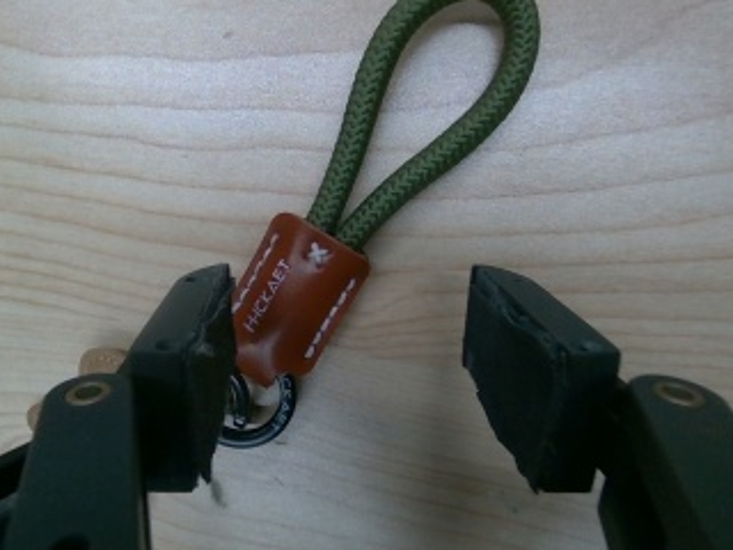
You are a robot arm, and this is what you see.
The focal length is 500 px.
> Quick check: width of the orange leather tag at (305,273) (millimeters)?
24 mm
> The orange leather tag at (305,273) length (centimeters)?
3.7 cm
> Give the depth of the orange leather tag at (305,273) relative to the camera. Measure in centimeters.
11.1 cm
